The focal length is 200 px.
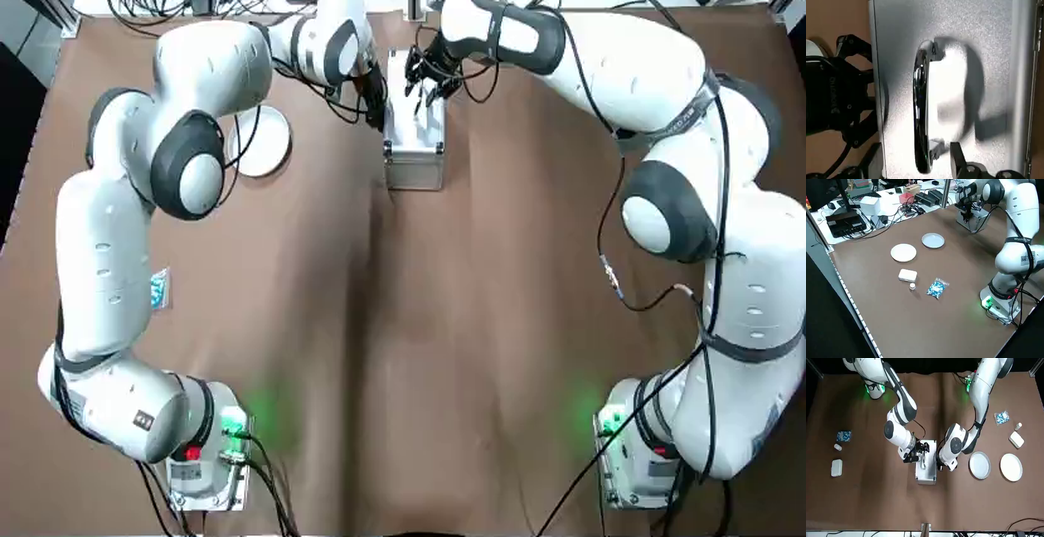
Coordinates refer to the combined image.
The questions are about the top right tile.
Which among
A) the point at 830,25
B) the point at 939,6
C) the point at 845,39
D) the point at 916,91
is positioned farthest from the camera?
the point at 830,25

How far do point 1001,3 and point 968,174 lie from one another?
11.5 centimetres

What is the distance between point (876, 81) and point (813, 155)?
58.6 centimetres

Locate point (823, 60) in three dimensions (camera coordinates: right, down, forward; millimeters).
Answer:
(-101, -29, 192)

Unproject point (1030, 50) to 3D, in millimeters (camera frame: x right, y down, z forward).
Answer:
(77, -29, 139)

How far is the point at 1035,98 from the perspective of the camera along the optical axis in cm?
27.6

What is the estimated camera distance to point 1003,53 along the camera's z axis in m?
0.142

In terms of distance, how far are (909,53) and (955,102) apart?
0.204 ft

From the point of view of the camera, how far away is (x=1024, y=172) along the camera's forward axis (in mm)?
163

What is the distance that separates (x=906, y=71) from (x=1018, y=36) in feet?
0.334

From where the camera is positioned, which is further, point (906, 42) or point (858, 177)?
point (906, 42)

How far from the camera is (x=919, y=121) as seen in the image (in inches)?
5.52

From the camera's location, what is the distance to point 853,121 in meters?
0.212

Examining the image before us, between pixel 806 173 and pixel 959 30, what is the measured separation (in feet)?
2.575

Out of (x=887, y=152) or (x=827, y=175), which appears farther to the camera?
(x=887, y=152)

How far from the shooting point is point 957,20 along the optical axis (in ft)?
0.504

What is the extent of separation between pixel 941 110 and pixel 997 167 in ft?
0.219

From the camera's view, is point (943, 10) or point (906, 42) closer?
point (943, 10)

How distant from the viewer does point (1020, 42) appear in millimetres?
136

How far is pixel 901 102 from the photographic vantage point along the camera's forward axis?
0.656 feet

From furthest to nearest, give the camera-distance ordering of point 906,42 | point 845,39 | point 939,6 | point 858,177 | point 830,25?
point 830,25, point 845,39, point 906,42, point 939,6, point 858,177

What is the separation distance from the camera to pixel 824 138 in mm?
593

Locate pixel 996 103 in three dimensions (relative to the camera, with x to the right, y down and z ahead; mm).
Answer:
(57, 11, 154)
